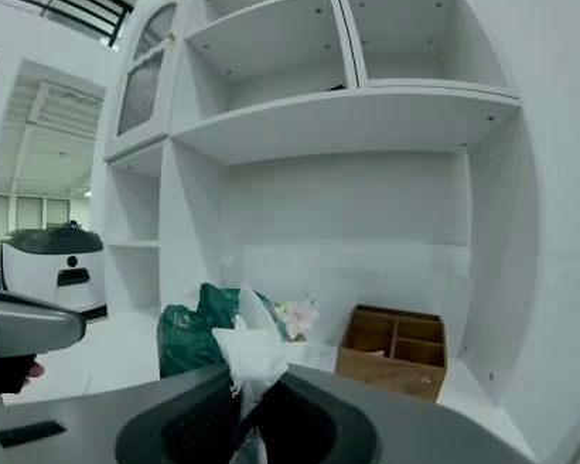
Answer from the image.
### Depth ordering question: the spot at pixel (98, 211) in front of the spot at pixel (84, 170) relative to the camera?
yes

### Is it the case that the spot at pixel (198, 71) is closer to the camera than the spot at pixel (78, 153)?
yes

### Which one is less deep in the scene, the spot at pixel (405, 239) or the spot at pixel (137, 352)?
spot at pixel (137, 352)

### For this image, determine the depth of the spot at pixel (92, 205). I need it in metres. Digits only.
1.131

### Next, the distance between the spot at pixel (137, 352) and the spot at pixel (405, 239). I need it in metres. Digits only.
0.691

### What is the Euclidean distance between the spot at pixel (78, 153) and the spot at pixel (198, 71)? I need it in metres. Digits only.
3.503

